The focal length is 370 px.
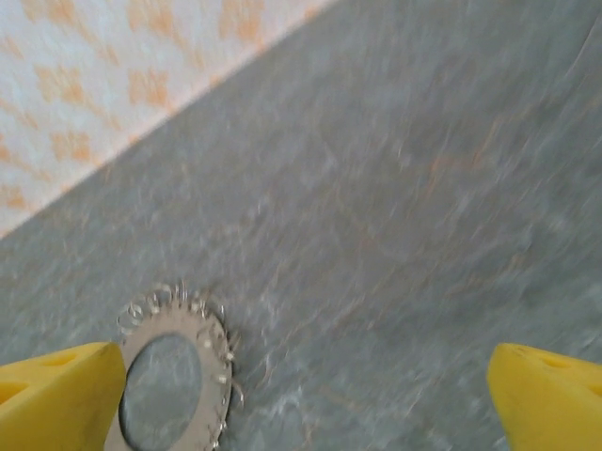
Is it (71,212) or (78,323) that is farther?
(71,212)

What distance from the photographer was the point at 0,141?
0.46 metres

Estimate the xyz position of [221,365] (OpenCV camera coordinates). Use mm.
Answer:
(-60, 104, 265)

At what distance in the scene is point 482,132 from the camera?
9.66 inches

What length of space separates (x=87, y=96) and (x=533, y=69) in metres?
0.47

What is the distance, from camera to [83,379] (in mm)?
78

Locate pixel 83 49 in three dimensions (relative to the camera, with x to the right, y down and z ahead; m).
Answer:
(-0.245, -0.191, 0.402)

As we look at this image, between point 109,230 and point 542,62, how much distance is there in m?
0.44

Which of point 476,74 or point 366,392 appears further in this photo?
point 476,74

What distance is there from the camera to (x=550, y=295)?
0.19 meters

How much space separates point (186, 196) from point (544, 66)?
0.32 metres

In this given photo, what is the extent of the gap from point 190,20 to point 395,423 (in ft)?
1.41

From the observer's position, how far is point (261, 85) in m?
0.40

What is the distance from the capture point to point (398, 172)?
0.26 m

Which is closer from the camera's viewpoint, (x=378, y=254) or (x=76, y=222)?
(x=378, y=254)

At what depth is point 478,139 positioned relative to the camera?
245mm

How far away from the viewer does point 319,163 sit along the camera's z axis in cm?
30.5

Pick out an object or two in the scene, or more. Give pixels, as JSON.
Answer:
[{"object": "keyring", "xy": [174, 376]}]
